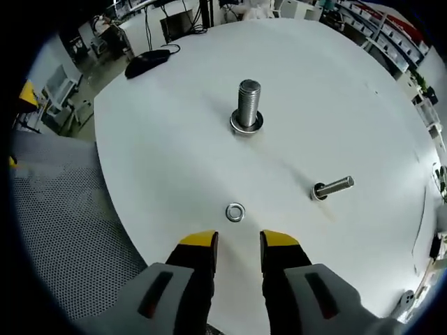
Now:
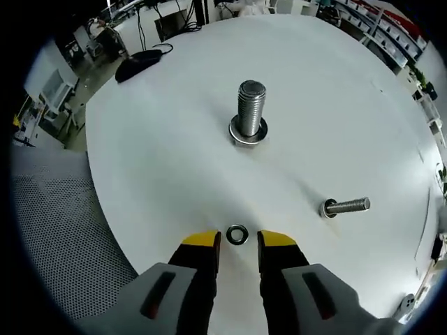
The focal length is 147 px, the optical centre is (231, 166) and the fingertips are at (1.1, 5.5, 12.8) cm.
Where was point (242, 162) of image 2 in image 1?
[240, 150]
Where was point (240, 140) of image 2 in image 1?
[239, 130]
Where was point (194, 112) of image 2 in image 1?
[199, 107]
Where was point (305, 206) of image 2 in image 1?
[297, 192]
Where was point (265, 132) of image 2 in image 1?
[261, 124]
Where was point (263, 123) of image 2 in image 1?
[259, 116]
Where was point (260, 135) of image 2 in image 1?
[256, 125]
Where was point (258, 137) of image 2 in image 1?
[255, 127]
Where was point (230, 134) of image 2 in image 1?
[231, 124]
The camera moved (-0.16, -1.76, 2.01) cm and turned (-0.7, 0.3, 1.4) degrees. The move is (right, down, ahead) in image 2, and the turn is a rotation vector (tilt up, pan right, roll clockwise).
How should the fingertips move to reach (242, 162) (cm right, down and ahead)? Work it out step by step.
In image 1: (240, 150)
Lens distortion: small
With the camera's turn undone = (240, 150) rotated by (0.7, -0.3, -1.4) degrees = (239, 148)
Parallax in y = 148 - 162 = -14 px
Pixels from centre = 148 - 166 = -18 px
Depth = (focal length × move down - pixels from centre × move ahead) / parallax = (147 × (-1.76) - (-18) × 2.01) / (-14) = (-258.72 - (-36.18)) / (-14) = -222.54 / (-14) = 15.9 cm
Right of the camera = (x - centre x) × depth / focal length = (242 - 231) × 15.9 / 147 = 1.2 cm
Down from the camera = (y - centre y) × depth / focal length = (162 - 166) × 15.9 / 147 = -0.4 cm
From the fingertips = (right, down, depth) - fingertips = (1.2, -0.4, 15.9) - (1.1, 5.5, 12.8) = (0.1, -5.9, 3.1) cm
If I closed now, would that point be between the fingertips? no
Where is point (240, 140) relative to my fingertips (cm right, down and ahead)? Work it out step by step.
In image 1: (239, 130)
Lens distortion: small
With the camera's turn undone = (239, 130) rotated by (0.7, -0.3, -1.4) degrees = (237, 128)
Parallax in y = 128 - 140 = -12 px
Pixels from centre = 128 - 166 = -38 px
Depth = (focal length × move down - pixels from centre × move ahead) / parallax = (147 × (-1.76) - (-38) × 2.01) / (-12) = (-258.72 - (-76.38)) / (-12) = -182.34 / (-12) = 15.2 cm
Right of the camera = (x - centre x) × depth / focal length = (240 - 231) × 15.2 / 147 = 0.9 cm
Down from the camera = (y - centre y) × depth / focal length = (140 - 166) × 15.2 / 147 = -2.7 cm
From the fingertips = (right, down, depth) - fingertips = (0.9, -2.7, 15.2) - (1.1, 5.5, 12.8) = (-0.2, -8.2, 2.4) cm
If I closed now, would that point be between the fingertips? no
